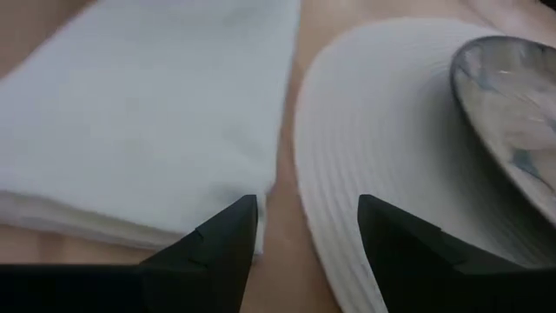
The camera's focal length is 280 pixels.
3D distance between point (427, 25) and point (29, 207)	30cm.
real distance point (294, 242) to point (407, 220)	4cm.
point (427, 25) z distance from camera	25cm.
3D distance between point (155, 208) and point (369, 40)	19cm.
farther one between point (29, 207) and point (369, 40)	Point (369, 40).
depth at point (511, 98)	19cm.
